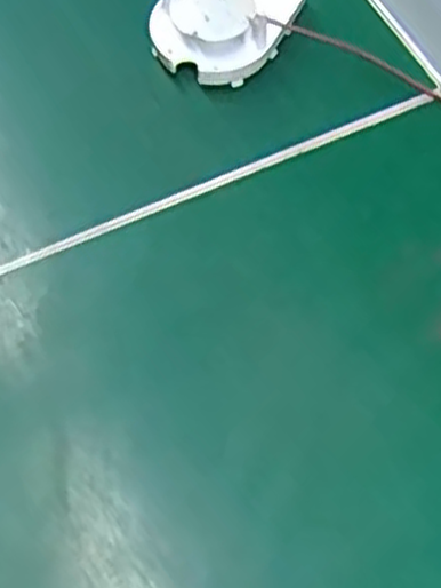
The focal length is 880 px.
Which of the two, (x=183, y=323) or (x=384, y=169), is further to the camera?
(x=384, y=169)

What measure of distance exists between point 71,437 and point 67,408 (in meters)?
0.011

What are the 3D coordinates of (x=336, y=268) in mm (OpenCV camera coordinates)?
(47, -11, 355)

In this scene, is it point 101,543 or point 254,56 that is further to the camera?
point 254,56

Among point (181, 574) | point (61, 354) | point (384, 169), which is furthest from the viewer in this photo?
point (384, 169)

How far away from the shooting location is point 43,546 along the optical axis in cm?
31.2

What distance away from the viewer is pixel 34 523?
1.037 ft

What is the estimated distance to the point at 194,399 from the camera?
1.083ft

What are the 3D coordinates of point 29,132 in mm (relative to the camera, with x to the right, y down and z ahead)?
(-89, -75, 403)

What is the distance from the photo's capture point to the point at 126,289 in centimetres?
34.9

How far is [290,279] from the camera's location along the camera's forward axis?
1.148 ft

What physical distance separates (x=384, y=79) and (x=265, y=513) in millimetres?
207

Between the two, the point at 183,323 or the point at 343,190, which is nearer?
the point at 183,323

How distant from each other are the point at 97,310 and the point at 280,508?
102mm

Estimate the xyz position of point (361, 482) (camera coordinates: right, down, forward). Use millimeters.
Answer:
(50, 67, 320)

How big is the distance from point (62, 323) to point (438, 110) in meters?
0.195

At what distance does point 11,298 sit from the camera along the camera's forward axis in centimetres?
35.6

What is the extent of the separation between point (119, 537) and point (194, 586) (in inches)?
1.21

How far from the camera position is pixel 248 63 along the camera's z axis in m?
0.400

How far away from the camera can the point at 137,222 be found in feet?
1.209

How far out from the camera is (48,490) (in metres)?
0.320

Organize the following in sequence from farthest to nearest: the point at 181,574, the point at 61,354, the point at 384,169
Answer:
1. the point at 384,169
2. the point at 61,354
3. the point at 181,574

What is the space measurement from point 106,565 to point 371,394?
0.113m
